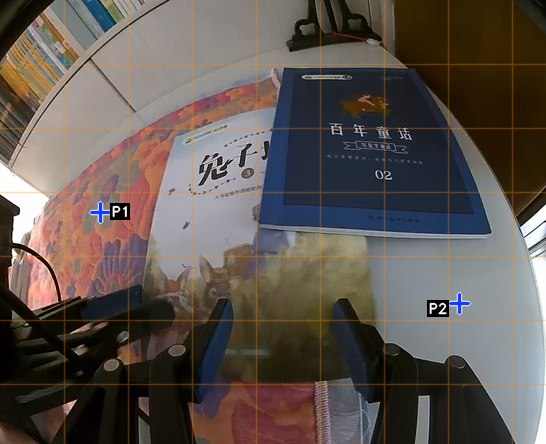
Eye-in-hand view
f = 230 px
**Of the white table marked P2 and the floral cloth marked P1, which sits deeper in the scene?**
The floral cloth

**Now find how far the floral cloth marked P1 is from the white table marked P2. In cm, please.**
~36.3 centimetres

